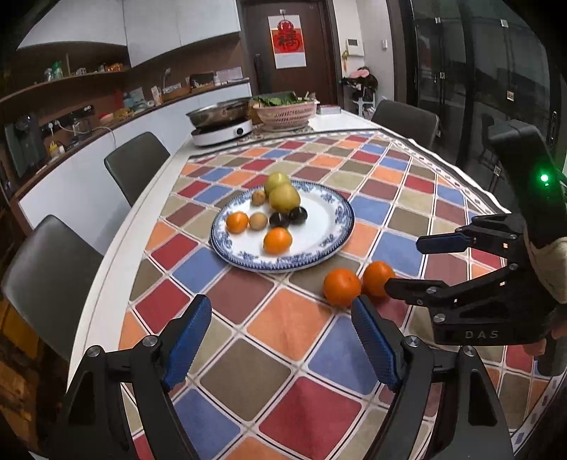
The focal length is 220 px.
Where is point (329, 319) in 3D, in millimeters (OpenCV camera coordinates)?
(50, 81, 211)

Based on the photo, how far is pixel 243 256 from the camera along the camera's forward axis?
0.28 meters

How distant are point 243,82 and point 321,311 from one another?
1.97 m

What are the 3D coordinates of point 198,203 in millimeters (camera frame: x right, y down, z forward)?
(-170, -77, 423)

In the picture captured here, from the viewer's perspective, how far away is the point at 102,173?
2.701ft

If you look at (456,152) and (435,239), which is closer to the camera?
(435,239)

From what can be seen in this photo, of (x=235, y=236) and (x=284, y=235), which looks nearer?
(x=284, y=235)

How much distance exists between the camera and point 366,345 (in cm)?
9.0

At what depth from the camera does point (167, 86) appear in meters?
1.50

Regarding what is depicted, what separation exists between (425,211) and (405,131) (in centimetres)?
54.5

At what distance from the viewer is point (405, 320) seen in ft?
0.63

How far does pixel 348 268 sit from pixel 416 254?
10.2 cm

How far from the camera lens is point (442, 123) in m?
1.17

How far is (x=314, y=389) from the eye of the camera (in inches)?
6.29

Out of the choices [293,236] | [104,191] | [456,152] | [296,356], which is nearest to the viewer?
[296,356]

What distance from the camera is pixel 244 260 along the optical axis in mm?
269

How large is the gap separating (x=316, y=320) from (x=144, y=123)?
1810mm
